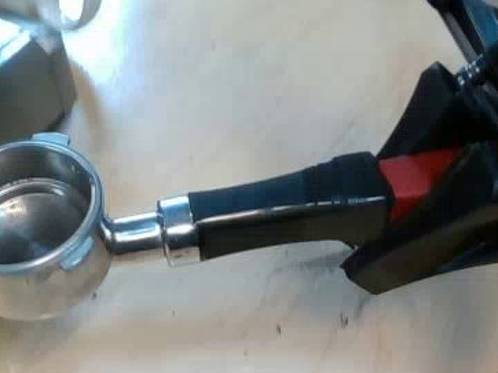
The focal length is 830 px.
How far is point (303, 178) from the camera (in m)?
0.304
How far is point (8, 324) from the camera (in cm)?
37.0
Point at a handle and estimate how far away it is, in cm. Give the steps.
Pixel: (337, 200)
Edges: (198, 234), (390, 191)
Size in the image = √((390 - 198)² + (234 - 191)²) = 197 px
True size ≈ 6.9 cm
Distance = focal length · true size / size in the image = 830 · 6.9 / 197 = 29.1 cm
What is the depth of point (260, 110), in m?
0.477
